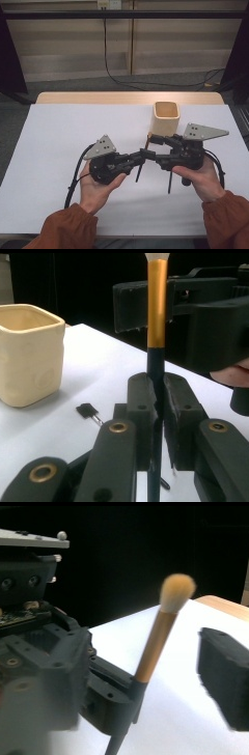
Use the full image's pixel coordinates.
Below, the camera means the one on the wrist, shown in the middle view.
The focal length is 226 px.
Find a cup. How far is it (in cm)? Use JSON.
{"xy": [20, 352], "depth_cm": 24.7}
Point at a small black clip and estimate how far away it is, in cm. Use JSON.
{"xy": [87, 410], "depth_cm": 32.0}
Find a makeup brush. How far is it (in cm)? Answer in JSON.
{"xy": [157, 309], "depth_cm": 8.6}
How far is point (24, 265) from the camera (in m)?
1.153
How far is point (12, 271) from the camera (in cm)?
118.9
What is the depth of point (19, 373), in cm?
26.1
